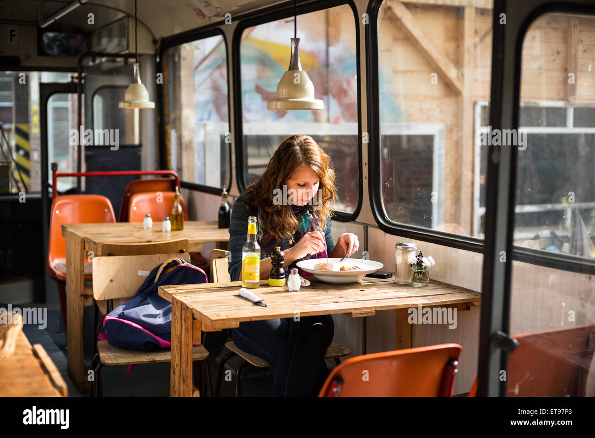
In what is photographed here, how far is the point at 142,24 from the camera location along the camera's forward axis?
6.34 meters

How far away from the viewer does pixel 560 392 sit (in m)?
1.95

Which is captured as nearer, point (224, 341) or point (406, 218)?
point (406, 218)

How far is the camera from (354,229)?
385 cm

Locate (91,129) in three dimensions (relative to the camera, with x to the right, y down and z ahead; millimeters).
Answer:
(-2012, -878, 6391)

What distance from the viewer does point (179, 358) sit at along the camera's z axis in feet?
8.30

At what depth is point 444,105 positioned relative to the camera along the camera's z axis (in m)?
3.85

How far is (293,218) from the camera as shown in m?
3.10

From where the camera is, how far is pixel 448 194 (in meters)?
3.69

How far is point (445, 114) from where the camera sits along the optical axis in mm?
3842

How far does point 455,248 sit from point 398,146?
2.70ft

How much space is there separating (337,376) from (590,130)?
1.10 meters

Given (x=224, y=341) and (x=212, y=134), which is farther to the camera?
(x=212, y=134)

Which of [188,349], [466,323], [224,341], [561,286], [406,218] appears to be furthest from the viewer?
[224,341]

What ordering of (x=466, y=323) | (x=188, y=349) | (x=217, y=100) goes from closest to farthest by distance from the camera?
(x=188, y=349)
(x=466, y=323)
(x=217, y=100)

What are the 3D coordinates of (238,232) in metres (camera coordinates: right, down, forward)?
(-0.27, 0.06, 2.99)

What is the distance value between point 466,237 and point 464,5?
1352mm

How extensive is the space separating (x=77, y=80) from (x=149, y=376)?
3.69 m

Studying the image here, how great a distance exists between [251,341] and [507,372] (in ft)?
5.28

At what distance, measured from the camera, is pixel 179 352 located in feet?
8.30

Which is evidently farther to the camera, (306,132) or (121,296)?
(306,132)

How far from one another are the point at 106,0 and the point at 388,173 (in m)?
3.46

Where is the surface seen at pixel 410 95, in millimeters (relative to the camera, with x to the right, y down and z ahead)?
(664, -723, 3838)
